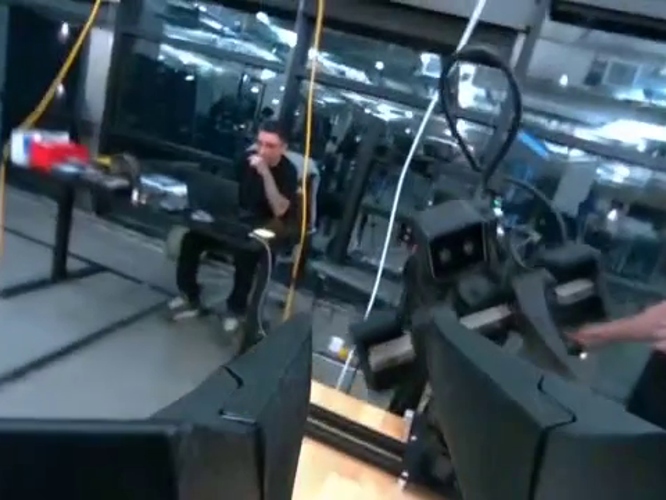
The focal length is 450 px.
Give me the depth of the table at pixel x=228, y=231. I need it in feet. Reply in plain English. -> From where the picture was taken, the table at pixel x=228, y=231 is about 6.9ft away.
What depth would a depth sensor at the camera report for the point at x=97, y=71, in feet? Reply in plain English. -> Looking through the camera, the point at x=97, y=71 is about 11.3ft away.
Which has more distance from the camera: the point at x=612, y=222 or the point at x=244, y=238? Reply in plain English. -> Between the point at x=244, y=238 and the point at x=612, y=222, the object deeper in the scene is the point at x=612, y=222.
